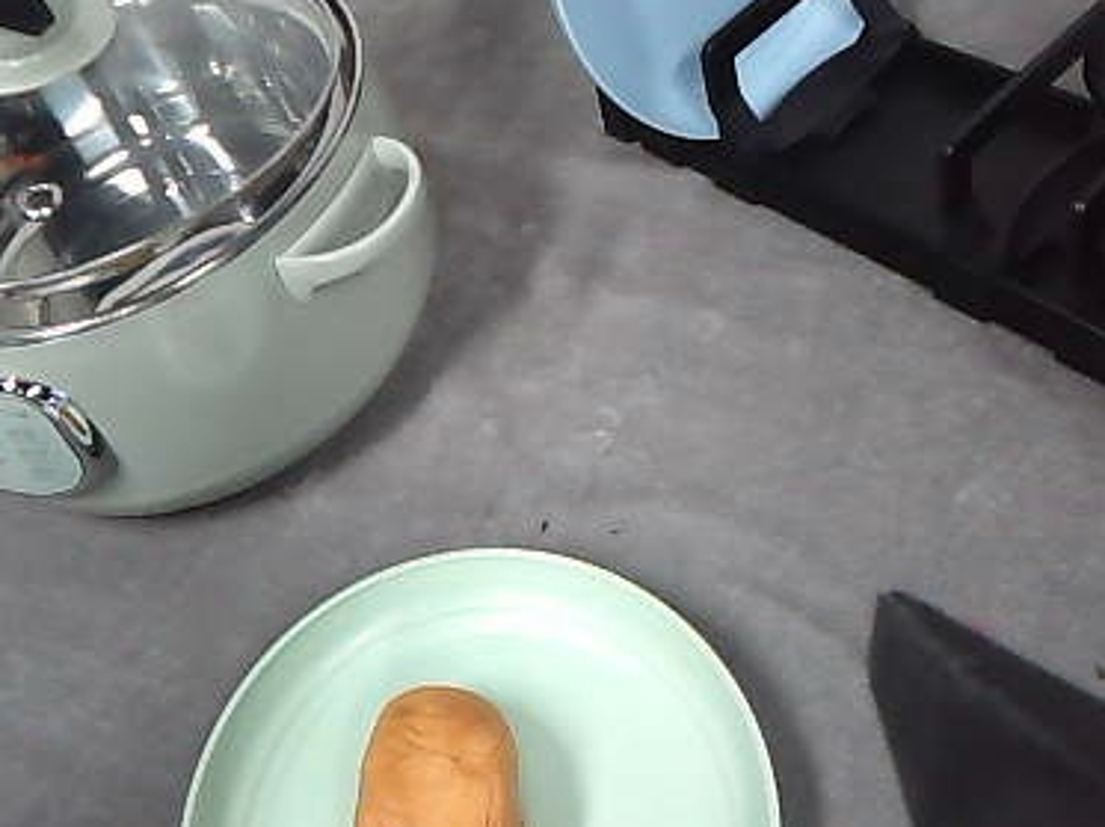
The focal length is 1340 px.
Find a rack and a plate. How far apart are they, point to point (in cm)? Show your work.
Rack: pixel (1097, 220), depth ≈ 49.2 cm
Plate: pixel (647, 789), depth ≈ 45.0 cm
Gap across the image ≈ 25.9 cm
Depth gap = 49.2 − 45.0 = 4.2 cm
Total distance = √(gap across the image² + depth gap²) = √(25.9² + 4.2²) = 26.2 cm
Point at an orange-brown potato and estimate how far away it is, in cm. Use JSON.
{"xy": [436, 810], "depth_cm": 41.6}
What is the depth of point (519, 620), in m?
0.50
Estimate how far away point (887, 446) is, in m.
0.52
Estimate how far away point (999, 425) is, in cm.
51.1
